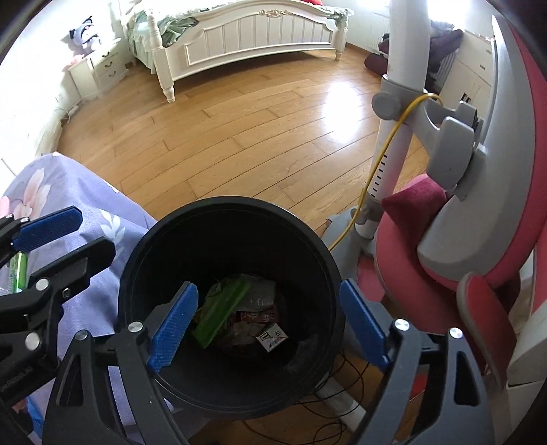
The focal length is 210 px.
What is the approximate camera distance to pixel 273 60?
60.10 inches

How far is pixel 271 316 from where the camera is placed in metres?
0.421

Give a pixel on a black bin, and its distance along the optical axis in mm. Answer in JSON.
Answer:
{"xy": [136, 259], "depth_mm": 216}

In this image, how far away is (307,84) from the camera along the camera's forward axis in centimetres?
127.1

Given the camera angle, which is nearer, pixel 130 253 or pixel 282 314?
pixel 130 253

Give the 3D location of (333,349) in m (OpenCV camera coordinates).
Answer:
(0.067, 0.124, 0.186)

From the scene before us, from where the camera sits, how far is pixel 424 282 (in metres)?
0.249

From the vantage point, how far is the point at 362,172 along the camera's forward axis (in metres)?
0.877

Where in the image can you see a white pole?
(395, 141)

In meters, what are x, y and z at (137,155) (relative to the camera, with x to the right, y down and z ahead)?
(-0.684, -0.388, 0.899)

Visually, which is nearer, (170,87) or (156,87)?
(170,87)

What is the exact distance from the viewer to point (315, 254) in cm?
23.7

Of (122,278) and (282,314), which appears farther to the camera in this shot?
(282,314)

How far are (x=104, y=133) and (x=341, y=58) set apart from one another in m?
2.516

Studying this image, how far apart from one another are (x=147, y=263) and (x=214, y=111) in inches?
43.53

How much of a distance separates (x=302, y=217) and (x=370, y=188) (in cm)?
33.6

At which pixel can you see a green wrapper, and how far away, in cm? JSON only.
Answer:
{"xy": [220, 311], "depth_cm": 38.2}

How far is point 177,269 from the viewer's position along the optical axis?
30.9 cm

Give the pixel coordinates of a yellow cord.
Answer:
[375, 164]

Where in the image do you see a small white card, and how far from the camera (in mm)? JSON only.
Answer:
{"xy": [271, 337], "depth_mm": 347}

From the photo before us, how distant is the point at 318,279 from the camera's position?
9.71 inches

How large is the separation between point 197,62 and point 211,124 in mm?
613
